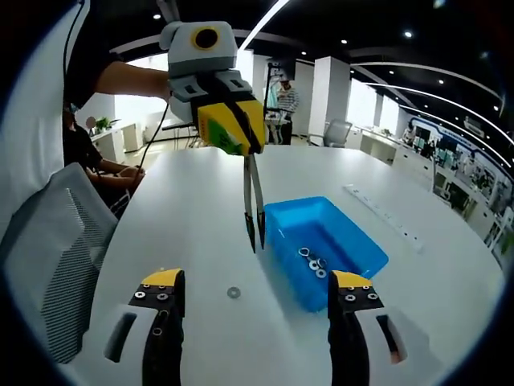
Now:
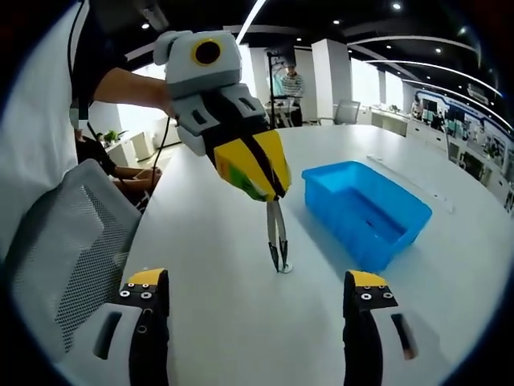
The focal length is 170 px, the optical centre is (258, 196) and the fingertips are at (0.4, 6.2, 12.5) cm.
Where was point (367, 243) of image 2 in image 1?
[309, 287]
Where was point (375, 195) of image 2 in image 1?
[337, 233]
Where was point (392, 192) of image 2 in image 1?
[352, 233]
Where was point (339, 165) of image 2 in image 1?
[305, 200]
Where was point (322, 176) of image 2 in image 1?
[284, 211]
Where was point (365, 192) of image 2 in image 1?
[328, 228]
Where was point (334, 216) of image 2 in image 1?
[286, 254]
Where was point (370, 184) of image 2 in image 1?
[334, 222]
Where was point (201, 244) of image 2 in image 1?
[169, 254]
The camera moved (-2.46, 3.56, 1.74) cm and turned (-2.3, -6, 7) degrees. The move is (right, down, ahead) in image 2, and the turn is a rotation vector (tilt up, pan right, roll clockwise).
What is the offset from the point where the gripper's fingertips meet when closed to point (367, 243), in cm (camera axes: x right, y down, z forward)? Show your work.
In image 1: (309, 287)
Lens distortion: too large to triangulate
Depth by eye ≈ 13.6 cm
Right of the camera ≈ 10.6 cm
Down from the camera ≈ 4.5 cm
From the fingertips = (right, down, depth) − fingertips = (10.6, 4.5, 13.6) − (0.4, 6.2, 12.5) = (10.2, -1.7, 1.1) cm
Would the fingertips close on that exact spot? no
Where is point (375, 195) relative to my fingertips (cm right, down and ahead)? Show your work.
In image 1: (337, 233)
Lens distortion: too large to triangulate
Depth by eye ≈ 22.7 cm
Right of the camera ≈ 18.9 cm
Down from the camera ≈ -0.2 cm
From the fingertips = (right, down, depth) − fingertips = (18.9, -0.2, 22.7) − (0.4, 6.2, 12.5) = (18.5, -6.4, 10.2) cm
Would the fingertips close on that exact spot? no
